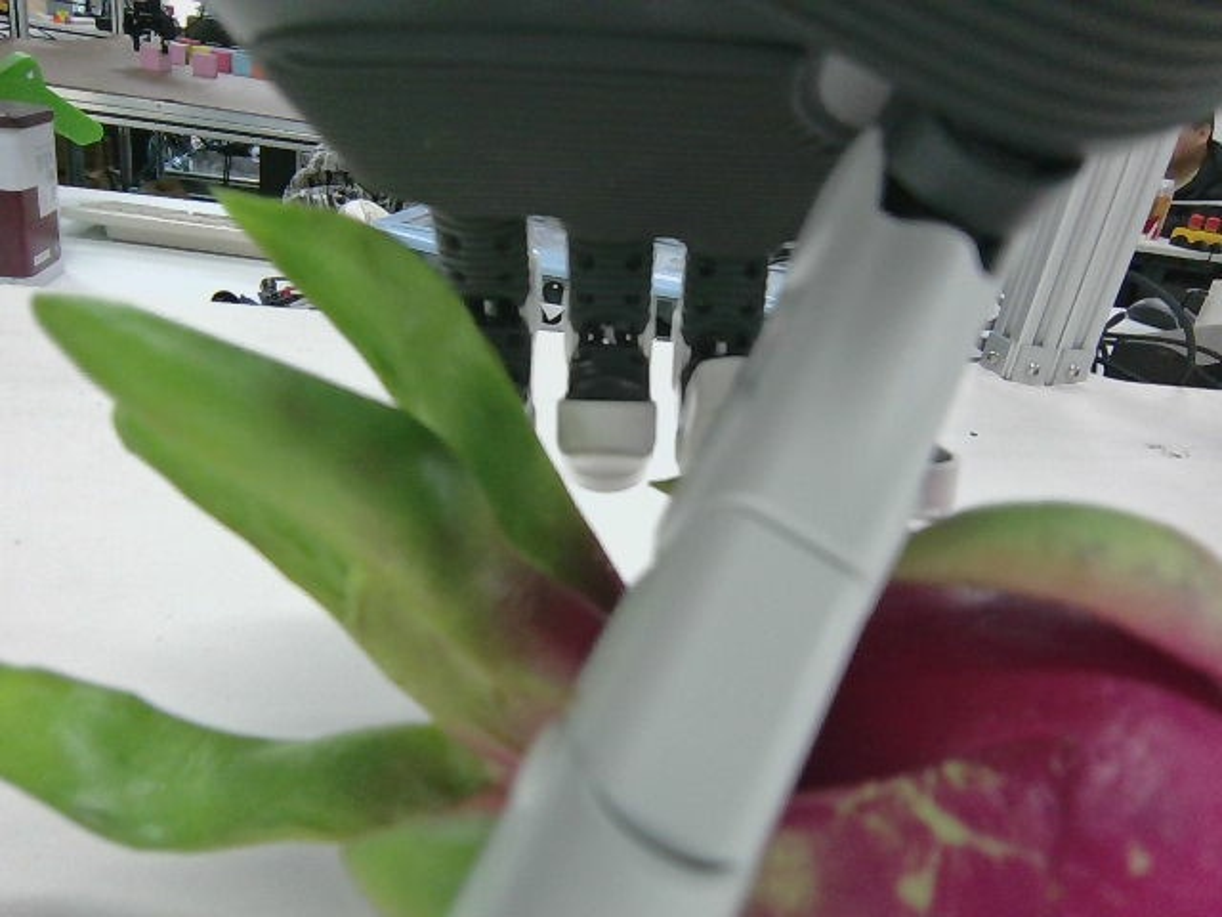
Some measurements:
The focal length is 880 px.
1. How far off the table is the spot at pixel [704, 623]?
Measured up from the table, the spot at pixel [704, 623] is at 11.7 centimeters.
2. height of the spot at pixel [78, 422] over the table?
Relative to the table, the height of the spot at pixel [78, 422] is 0.0 centimeters.
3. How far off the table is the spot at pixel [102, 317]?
Measured up from the table, the spot at pixel [102, 317] is at 11.8 centimeters.
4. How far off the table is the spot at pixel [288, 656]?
The spot at pixel [288, 656] is 0.0 centimeters above the table.
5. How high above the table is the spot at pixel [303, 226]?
The spot at pixel [303, 226] is 12.9 centimeters above the table.
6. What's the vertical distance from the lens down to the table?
The camera is 15.3 centimeters above the table.
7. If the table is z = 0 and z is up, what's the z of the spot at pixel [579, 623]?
Relative to the table, the height of the spot at pixel [579, 623] is 9.1 centimeters.
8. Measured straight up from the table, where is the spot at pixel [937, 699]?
Relative to the table, the height of the spot at pixel [937, 699] is 10.3 centimeters.
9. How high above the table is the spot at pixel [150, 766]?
Measured up from the table, the spot at pixel [150, 766] is at 4.4 centimeters.
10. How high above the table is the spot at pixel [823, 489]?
Relative to the table, the height of the spot at pixel [823, 489] is 12.7 centimeters.
